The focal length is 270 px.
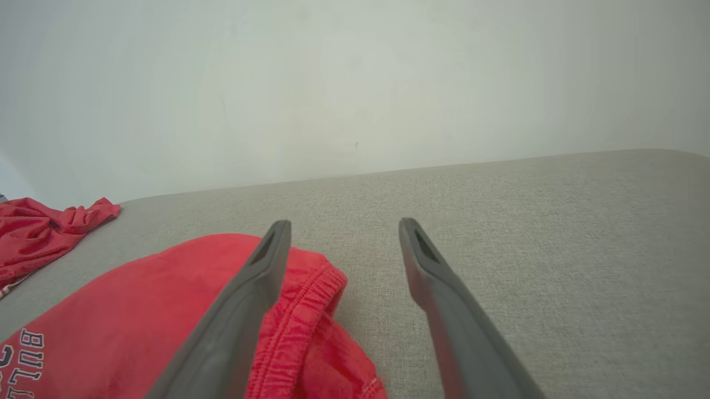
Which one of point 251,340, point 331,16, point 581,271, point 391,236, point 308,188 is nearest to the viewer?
point 251,340

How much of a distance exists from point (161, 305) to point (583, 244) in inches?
12.72

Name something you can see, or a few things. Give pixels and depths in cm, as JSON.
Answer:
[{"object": "waistband", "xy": [310, 311], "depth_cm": 14.7}]

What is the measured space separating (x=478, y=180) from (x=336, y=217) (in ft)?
0.597

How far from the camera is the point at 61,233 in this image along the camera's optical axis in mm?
402

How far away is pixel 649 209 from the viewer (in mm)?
239

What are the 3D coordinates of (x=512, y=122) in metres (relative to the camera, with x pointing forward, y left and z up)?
(0.494, -0.288, 0.184)

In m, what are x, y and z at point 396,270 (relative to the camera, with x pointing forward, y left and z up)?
(0.231, -0.034, -0.042)

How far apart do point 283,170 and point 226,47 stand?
263 mm

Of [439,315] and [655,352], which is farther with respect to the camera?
[655,352]

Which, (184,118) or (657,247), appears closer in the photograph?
(657,247)

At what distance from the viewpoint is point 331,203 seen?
0.350 m

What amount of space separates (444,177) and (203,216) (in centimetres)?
34.3

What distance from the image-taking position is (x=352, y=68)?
49.4cm

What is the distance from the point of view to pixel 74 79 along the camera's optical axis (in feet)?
1.982

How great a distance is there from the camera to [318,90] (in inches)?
20.71

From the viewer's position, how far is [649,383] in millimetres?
135

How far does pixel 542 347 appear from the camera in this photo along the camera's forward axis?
16.1cm
